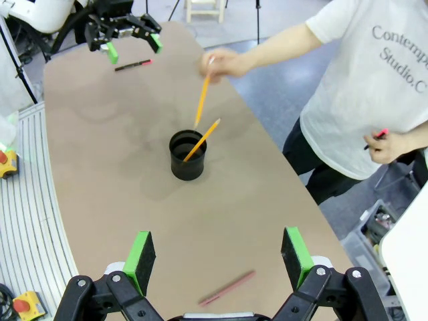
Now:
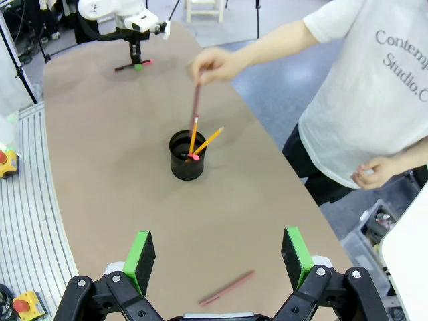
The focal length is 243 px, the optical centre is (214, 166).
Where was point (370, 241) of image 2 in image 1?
[370, 241]
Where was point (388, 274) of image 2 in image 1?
[388, 274]
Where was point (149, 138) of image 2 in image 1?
[149, 138]
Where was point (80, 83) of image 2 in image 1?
[80, 83]
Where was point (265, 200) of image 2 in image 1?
[265, 200]
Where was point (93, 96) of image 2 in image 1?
[94, 96]
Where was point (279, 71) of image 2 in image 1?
[279, 71]
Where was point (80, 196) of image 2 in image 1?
[80, 196]
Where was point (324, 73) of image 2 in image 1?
[324, 73]
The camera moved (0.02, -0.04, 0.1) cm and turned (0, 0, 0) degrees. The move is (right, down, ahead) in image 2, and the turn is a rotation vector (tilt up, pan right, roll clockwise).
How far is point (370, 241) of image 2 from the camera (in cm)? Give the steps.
Match in image 1: (370, 241)
Lens distortion: too large to triangulate
Depth by eye ≈ 138.7 cm
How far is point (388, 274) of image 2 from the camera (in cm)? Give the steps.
Match in image 1: (388, 274)
Lens distortion: too large to triangulate
Depth by eye ≈ 52.1 cm
